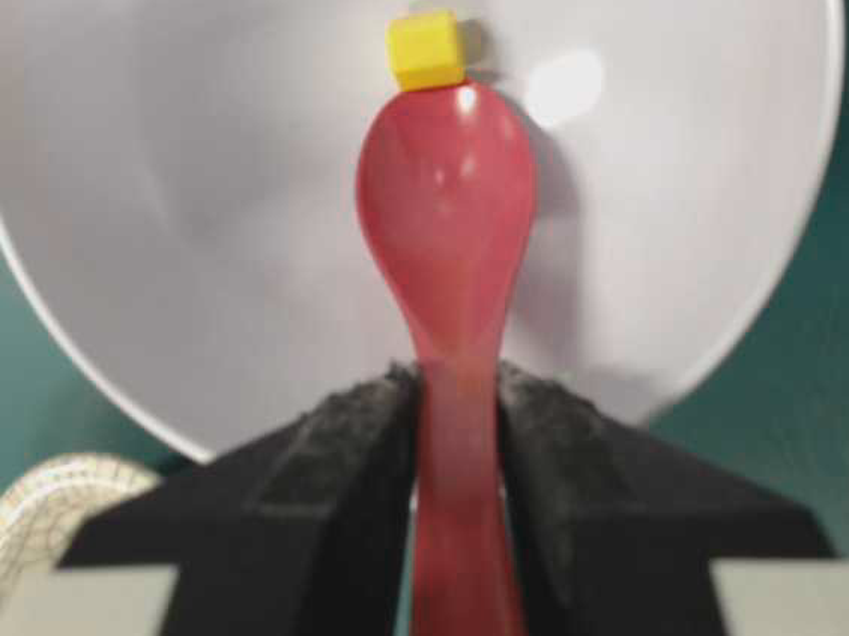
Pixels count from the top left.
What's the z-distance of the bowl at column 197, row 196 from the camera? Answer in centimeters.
I'd estimate 20.9 centimeters.
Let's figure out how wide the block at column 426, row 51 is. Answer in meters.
About 0.016 meters across.
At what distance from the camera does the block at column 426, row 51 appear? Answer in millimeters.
I'd estimate 199 millimeters.
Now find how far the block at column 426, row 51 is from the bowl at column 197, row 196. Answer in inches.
I'd say 2.3 inches.
